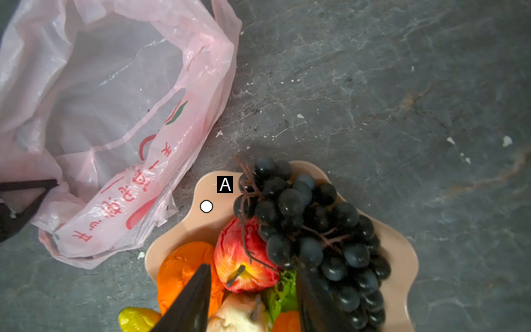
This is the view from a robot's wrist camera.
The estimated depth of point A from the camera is 20cm.
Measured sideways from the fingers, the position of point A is 5cm to the left.
